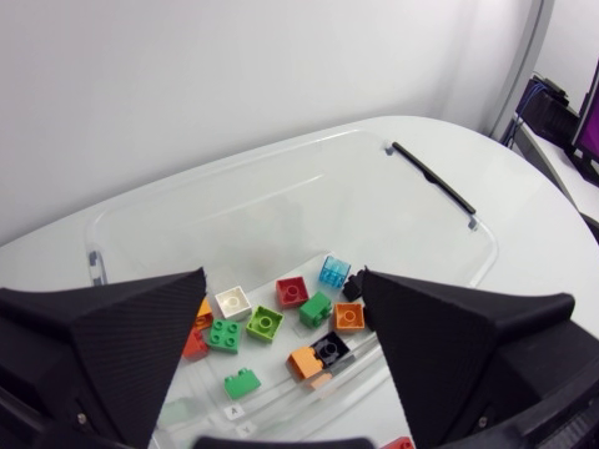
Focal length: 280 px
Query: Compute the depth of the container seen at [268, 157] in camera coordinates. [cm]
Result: Roughly 22.8 cm.
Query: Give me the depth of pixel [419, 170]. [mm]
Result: Around 242 mm.
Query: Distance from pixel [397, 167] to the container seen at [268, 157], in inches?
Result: Close to 5.0 in.
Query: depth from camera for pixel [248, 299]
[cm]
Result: Its depth is about 33.1 cm.
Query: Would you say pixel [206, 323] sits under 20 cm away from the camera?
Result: no
